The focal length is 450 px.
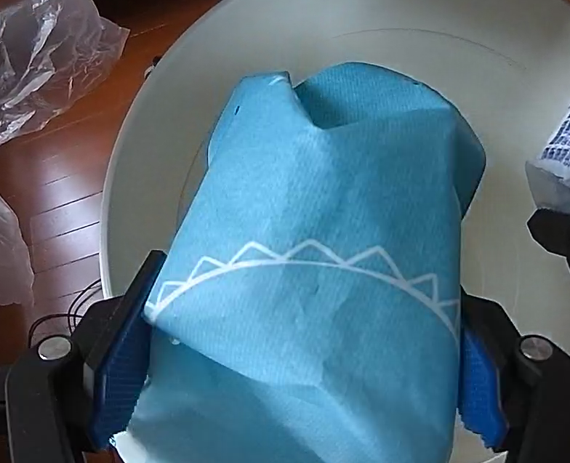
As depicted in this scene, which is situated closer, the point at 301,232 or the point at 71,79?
the point at 301,232

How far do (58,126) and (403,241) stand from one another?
1.12 meters

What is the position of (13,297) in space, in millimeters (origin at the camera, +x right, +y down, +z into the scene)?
(-313, 89, 451)

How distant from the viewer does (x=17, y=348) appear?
0.88m

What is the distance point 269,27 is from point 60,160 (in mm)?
946

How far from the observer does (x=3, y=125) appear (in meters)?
0.52

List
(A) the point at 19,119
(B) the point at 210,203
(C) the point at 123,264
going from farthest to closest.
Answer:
(A) the point at 19,119 > (C) the point at 123,264 > (B) the point at 210,203

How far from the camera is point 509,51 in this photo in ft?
0.73

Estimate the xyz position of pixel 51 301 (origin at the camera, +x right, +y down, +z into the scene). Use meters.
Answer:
(-0.518, 0.174, 0.903)

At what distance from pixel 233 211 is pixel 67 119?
42.74 inches

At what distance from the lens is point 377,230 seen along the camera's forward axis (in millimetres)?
83

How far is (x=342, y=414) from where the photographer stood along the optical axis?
7.8 centimetres

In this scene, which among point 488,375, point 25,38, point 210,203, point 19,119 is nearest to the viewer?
point 488,375

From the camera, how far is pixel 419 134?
0.09 meters

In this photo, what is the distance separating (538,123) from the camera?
245 millimetres

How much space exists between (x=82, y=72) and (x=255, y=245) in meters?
0.58

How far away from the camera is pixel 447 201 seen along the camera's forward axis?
87 mm

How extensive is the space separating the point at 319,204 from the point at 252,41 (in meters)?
0.15

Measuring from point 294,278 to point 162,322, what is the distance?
31 millimetres

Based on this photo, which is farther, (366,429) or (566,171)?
(566,171)

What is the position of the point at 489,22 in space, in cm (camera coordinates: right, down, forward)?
(11.5, -11.3, 21.1)

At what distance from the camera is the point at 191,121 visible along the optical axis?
19.7 centimetres

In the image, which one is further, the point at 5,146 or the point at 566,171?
the point at 5,146
